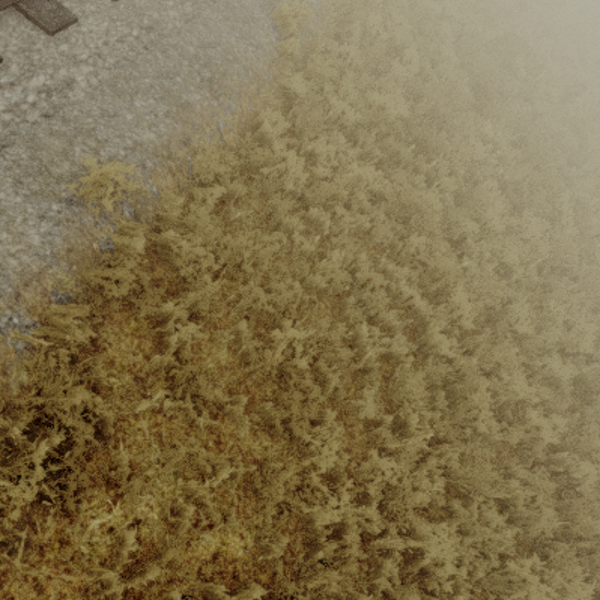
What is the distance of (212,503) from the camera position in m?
4.38

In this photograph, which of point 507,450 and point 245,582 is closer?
point 245,582

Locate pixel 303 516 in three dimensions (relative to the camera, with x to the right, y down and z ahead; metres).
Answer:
(0.02, 2.13, 4.66)

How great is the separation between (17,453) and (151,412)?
113 cm

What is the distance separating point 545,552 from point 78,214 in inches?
264

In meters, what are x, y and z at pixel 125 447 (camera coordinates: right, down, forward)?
(-1.56, 1.31, 4.19)

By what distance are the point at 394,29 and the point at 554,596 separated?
9573mm

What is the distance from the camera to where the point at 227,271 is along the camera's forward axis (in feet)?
18.0

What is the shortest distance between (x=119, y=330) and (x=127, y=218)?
3.66 feet

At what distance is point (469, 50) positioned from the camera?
10.7 metres

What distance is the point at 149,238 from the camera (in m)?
5.06

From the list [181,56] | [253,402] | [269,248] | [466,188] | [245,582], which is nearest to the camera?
[245,582]

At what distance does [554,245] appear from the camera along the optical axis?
925cm

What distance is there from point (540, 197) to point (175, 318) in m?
7.95

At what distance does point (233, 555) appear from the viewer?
14.0ft

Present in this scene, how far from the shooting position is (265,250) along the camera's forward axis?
540cm

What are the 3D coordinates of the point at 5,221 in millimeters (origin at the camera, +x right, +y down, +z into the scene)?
(-2459, -644, 3935)

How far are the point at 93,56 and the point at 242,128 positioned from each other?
2.03 meters

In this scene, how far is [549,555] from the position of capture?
20.0ft

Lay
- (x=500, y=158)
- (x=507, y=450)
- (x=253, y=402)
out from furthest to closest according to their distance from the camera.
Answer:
(x=500, y=158) > (x=507, y=450) > (x=253, y=402)

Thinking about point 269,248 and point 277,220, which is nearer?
point 269,248

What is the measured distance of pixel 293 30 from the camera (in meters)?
7.45
